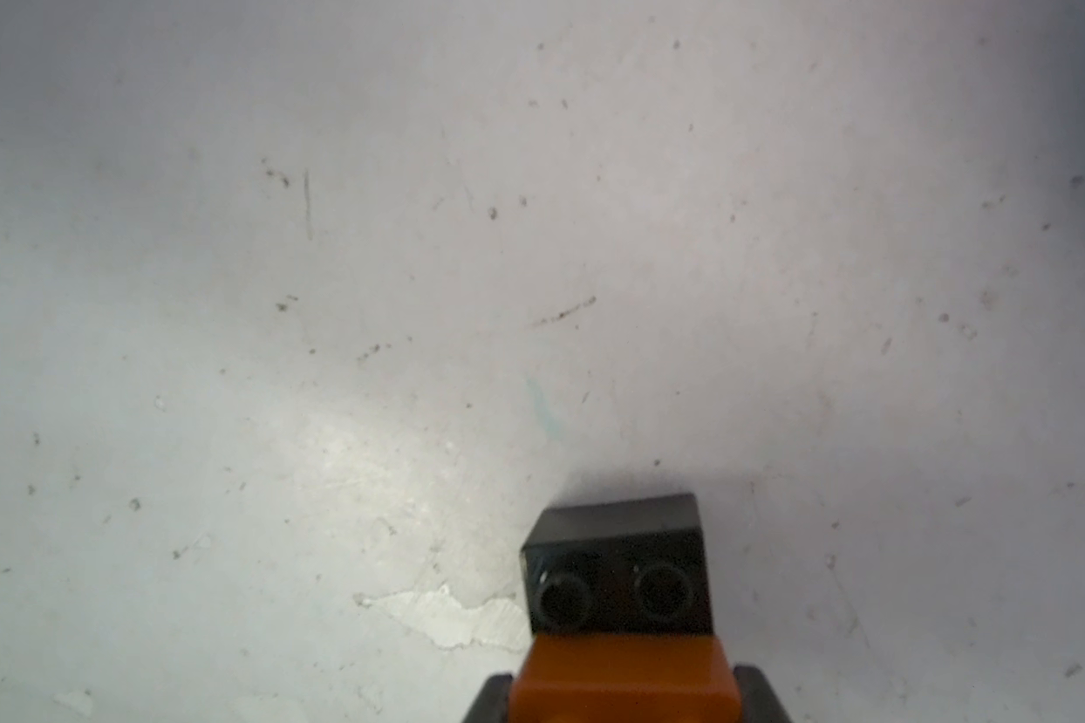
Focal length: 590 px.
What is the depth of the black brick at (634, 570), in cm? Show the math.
True size ≈ 3.1 cm
Edges: (525, 583), (706, 563)
Size in pixels = √((706 − 525)² + (583 − 563)²) = 182 px
Depth = focal length × true size / size in pixels = 590 × 3.1 / 182 = 10.0 cm
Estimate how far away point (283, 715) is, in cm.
12.7
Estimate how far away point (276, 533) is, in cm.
12.3
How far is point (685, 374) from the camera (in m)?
0.115
